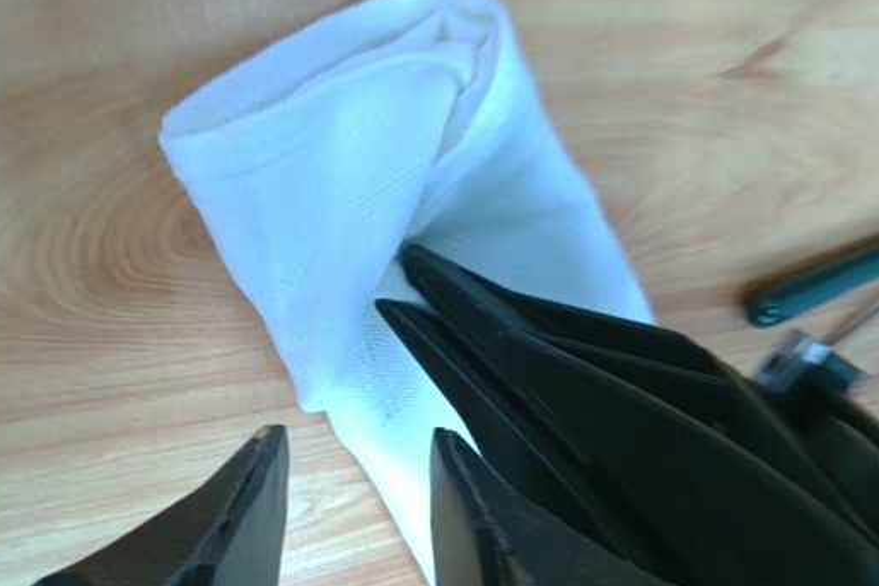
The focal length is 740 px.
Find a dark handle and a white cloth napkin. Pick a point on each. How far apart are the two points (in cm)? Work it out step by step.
Dark handle: pixel (813, 286), depth ≈ 25.8 cm
White cloth napkin: pixel (364, 144), depth ≈ 15.2 cm
Gap in the image plane ≈ 16.0 cm
Depth gap = 25.8 - 15.2 = 10.6 cm
Straight-line distance = √(gap in the image plane² + depth gap²) = √(16.0² + 10.6²) = 19.2 cm
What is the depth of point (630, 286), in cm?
20.9
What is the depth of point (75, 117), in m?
0.146
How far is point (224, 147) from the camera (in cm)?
14.3
